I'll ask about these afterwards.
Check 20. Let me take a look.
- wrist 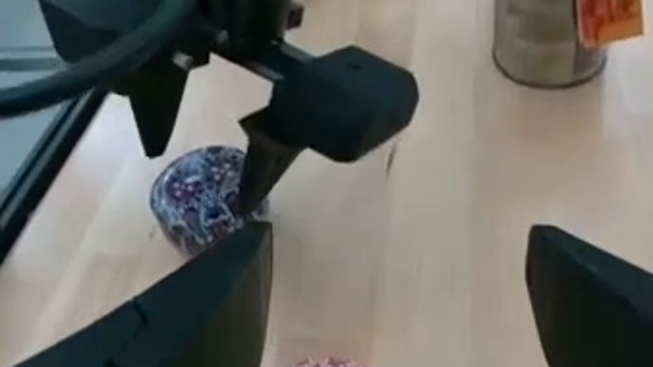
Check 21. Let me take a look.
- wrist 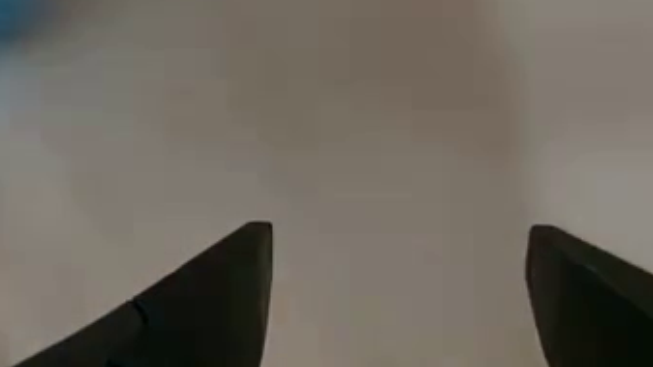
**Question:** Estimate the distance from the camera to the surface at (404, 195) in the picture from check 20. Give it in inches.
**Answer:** 14.4

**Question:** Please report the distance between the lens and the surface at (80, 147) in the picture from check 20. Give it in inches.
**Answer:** 17.7

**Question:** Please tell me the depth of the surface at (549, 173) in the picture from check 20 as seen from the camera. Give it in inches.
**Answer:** 14.1

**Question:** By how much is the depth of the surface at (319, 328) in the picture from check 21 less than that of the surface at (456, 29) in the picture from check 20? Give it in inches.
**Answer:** 12.4

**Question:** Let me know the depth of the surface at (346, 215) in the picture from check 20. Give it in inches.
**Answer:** 14.4

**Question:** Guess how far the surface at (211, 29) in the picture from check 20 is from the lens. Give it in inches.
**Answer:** 9.4

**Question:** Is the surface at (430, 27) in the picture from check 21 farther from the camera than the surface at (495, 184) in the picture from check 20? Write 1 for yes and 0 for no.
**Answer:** 0

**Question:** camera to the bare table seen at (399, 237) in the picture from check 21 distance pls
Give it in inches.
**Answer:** 5.4

